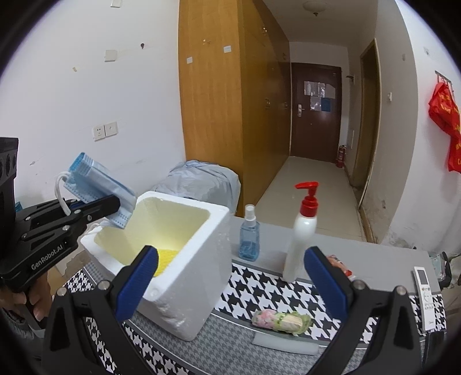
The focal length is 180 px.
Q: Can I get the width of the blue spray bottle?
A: 3.7 cm
